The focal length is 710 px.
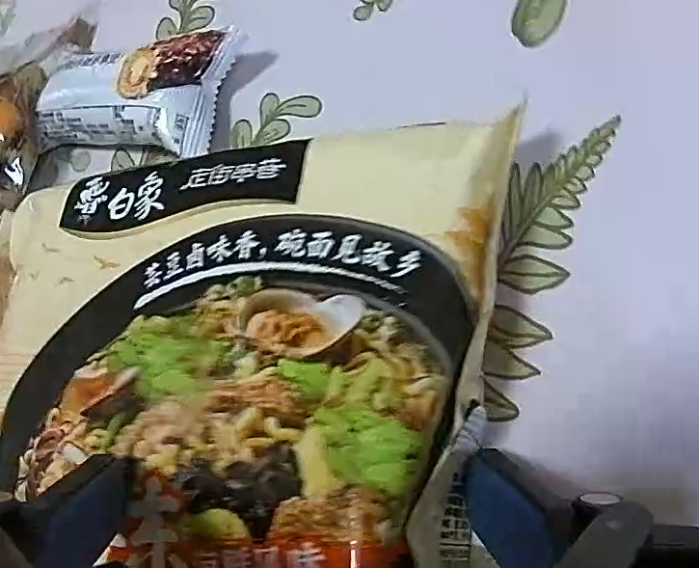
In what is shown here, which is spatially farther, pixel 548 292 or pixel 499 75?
pixel 499 75

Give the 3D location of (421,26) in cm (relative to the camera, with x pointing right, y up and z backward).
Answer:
(2.3, 7.8, -20.9)

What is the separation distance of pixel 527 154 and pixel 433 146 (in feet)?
0.125

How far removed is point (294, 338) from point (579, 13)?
0.409ft

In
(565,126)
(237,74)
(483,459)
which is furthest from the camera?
(237,74)

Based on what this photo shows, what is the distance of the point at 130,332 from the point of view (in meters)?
0.166

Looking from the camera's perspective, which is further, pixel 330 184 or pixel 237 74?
pixel 237 74

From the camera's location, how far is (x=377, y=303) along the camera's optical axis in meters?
0.140

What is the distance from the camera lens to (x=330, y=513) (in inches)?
5.00

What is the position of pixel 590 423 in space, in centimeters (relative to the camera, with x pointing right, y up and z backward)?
(5.4, -3.1, -15.2)

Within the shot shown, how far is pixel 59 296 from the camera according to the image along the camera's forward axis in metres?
0.183

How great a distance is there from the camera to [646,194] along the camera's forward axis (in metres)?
0.164

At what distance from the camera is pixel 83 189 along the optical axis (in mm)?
192

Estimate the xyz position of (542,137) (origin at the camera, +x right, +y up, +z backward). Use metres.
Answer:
(0.050, 0.038, -0.180)

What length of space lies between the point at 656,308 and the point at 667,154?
40mm

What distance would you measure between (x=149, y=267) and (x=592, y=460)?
0.112 meters

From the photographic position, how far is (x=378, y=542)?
0.409 feet

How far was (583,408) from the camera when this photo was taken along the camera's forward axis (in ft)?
0.505

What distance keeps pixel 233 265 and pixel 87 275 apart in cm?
4.8

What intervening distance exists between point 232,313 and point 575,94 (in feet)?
0.346

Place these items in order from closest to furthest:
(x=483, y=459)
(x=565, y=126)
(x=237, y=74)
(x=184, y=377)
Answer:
(x=483, y=459)
(x=184, y=377)
(x=565, y=126)
(x=237, y=74)

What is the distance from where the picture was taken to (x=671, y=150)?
0.539ft

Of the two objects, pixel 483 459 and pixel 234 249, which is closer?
pixel 483 459
